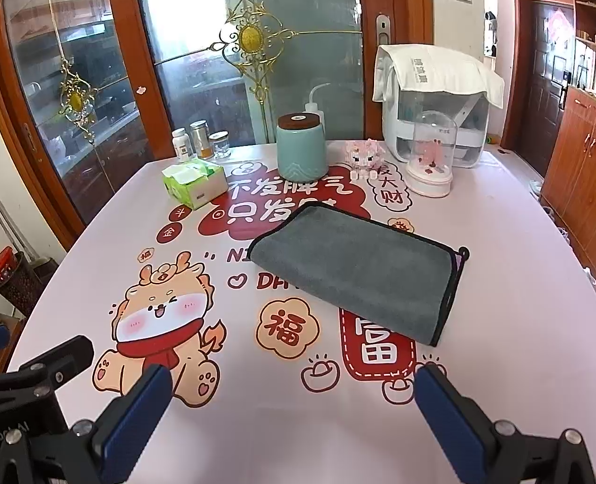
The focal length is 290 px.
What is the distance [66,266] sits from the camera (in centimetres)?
51.3

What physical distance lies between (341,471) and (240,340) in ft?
0.67

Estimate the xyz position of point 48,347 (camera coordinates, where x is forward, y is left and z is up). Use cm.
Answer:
(34.9, 45.6, -17.1)

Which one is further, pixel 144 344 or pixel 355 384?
pixel 144 344

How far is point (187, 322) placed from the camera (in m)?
0.38

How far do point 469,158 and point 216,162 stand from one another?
68.4 cm

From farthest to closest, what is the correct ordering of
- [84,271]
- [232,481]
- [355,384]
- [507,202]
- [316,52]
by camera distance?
[316,52] → [507,202] → [84,271] → [355,384] → [232,481]

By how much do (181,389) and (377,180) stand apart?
546mm

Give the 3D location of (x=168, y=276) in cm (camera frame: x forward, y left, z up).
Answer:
(44.9, 21.7, -5.4)

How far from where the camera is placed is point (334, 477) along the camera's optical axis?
0.702ft

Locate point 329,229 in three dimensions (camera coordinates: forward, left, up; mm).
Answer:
(483, -52, 21)

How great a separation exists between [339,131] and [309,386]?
0.75 metres

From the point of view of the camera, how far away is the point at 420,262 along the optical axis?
1.349 ft

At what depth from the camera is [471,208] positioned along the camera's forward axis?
0.52 m

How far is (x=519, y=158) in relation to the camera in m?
2.39

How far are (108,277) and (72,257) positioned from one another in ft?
0.62

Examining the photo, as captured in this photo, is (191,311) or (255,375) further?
(191,311)

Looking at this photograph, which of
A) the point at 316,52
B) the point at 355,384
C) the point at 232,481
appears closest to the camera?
the point at 232,481

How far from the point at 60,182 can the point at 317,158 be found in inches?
46.62

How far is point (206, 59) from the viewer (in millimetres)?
689

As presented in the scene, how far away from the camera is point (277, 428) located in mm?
260

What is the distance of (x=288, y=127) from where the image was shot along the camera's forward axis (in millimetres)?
555

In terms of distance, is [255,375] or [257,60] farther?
[257,60]
